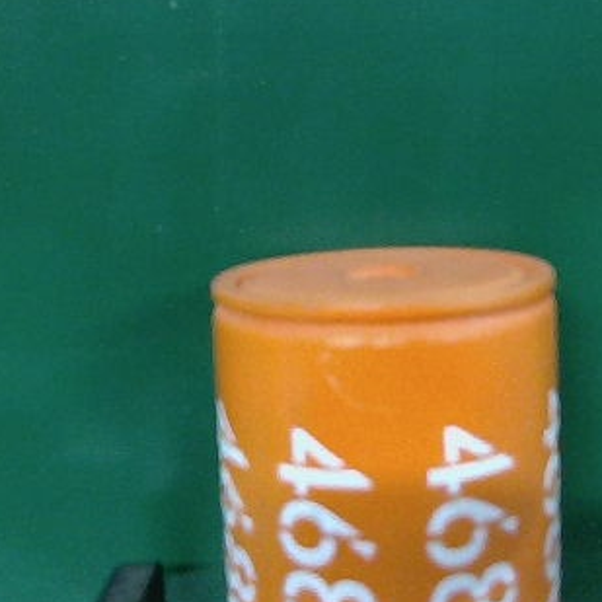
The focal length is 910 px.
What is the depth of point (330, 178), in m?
0.138
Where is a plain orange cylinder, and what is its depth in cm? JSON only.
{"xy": [388, 398], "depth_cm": 11.3}
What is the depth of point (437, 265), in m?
0.129
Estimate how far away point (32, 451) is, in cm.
14.4
